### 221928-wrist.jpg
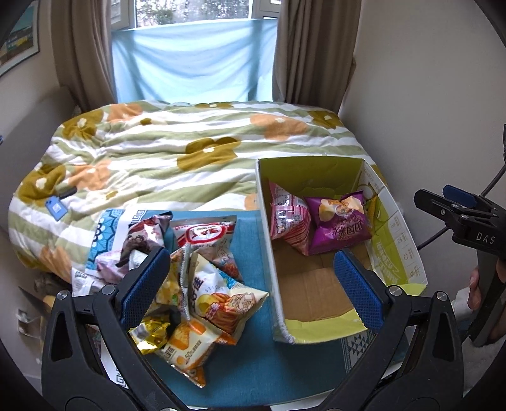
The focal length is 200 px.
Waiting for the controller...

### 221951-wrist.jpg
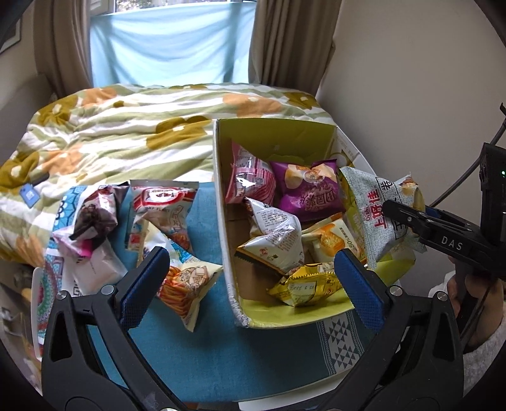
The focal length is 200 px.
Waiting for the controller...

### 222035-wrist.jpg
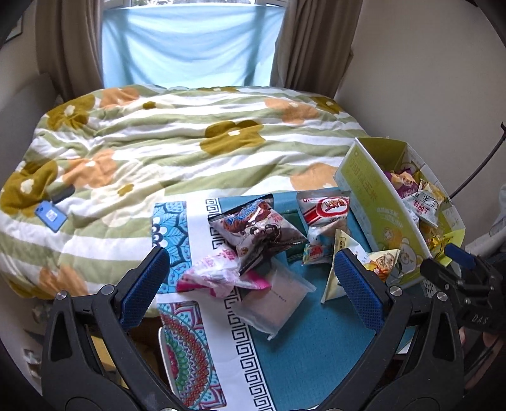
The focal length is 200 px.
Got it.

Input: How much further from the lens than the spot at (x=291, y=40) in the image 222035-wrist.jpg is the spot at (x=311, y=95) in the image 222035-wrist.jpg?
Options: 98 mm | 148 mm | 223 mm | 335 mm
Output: 335 mm
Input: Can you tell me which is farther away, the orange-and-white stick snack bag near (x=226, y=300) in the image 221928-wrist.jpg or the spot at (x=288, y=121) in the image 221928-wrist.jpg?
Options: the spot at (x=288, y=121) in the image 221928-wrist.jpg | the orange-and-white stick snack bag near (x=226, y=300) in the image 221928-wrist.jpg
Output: the spot at (x=288, y=121) in the image 221928-wrist.jpg
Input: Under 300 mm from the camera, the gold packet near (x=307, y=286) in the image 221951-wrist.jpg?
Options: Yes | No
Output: Yes
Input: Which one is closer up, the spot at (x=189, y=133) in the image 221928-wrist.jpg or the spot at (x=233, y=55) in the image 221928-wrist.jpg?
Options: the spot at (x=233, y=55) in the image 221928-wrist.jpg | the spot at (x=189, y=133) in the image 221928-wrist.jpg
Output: the spot at (x=189, y=133) in the image 221928-wrist.jpg
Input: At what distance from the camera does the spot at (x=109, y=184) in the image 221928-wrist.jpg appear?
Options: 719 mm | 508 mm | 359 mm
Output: 719 mm
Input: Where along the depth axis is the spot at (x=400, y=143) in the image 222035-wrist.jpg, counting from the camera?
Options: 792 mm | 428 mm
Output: 428 mm
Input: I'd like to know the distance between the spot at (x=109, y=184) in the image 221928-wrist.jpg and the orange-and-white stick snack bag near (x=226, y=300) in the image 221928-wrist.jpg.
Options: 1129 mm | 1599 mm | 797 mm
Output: 797 mm
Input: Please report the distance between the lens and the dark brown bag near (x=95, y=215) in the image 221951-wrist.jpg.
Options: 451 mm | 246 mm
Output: 246 mm
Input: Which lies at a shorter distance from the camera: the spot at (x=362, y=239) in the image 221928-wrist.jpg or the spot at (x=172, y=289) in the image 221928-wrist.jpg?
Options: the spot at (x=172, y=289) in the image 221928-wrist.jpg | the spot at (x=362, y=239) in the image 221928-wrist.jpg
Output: the spot at (x=172, y=289) in the image 221928-wrist.jpg
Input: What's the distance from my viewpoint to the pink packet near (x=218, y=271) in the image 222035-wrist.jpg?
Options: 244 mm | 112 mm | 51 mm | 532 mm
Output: 244 mm
